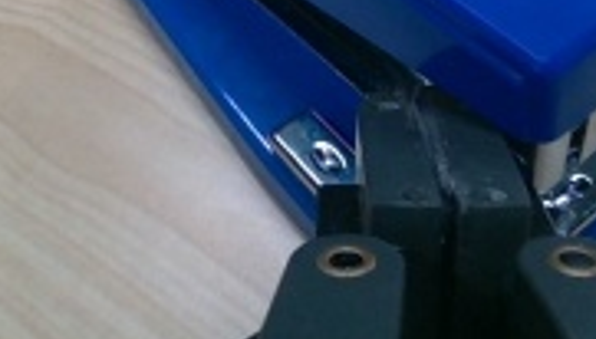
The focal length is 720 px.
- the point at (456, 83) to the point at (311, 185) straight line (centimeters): 3.0
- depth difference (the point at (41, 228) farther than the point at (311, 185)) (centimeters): 3.4
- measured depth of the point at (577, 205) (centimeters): 9.6
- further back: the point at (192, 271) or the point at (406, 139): point at (192, 271)
